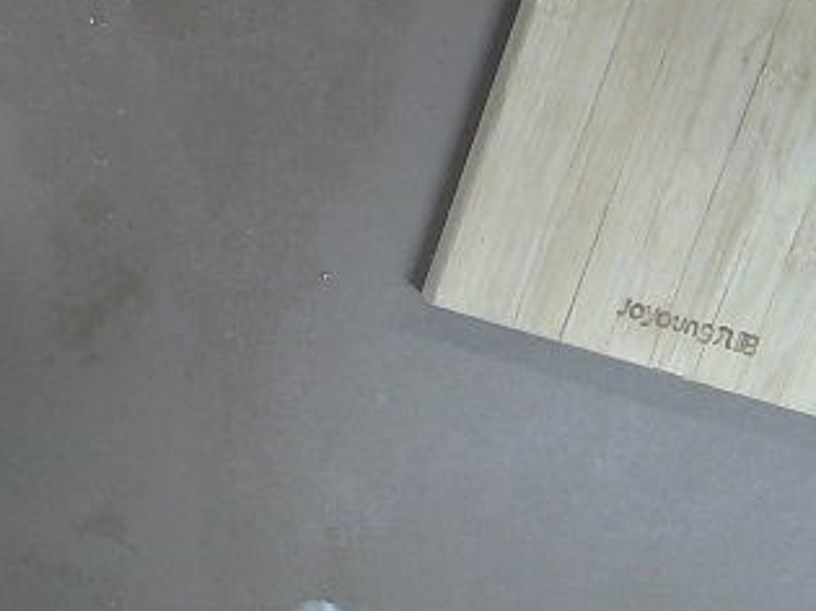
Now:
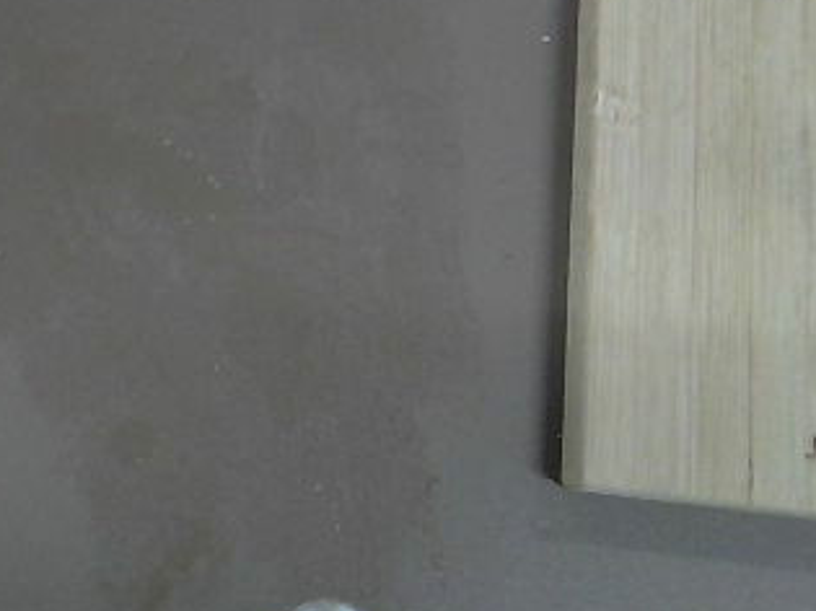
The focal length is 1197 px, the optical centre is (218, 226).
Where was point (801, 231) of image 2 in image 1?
[680, 135]
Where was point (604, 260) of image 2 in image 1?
[505, 131]
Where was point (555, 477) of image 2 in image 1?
[419, 288]
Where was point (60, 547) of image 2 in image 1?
[27, 272]
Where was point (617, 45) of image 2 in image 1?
out of view
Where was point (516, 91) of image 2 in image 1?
out of view
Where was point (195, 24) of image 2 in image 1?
out of view
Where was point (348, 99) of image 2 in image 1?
out of view
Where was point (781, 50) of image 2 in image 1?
out of view
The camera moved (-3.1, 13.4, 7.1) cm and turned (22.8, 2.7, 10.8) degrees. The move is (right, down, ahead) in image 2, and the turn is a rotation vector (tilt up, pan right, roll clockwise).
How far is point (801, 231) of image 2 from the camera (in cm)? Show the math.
Same point in image 1: (680, 135)
Lens distortion: small
Without the rotation = (680, 135) rotated by (-22.8, -2.7, -10.8) degrees = (651, 535)
Parallax in y = 535 - 231 = 304 px
Pixels from centre = 535 - 226 = 309 px
Depth = (focal length × move down - pixels from centre × move ahead) / parallax = (1197 × 13.4 - 309 × 7.1) / 304 = (16039.8 - 2193.9) / 304 = 13845.9 / 304 = 45.5 cm
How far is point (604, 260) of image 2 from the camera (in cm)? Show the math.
Same point in image 1: (505, 131)
Lens distortion: small
Without the rotation = (505, 131) rotated by (-22.8, -2.7, -10.8) degrees = (479, 566)
Parallax in y = 566 - 260 = 306 px
Pixels from centre = 566 - 226 = 340 px
Depth = (focal length × move down - pixels from centre × move ahead) / parallax = (1197 × 13.4 - 340 × 7.1) / 306 = (16039.8 - 2414) / 306 = 13625.8 / 306 = 44.5 cm
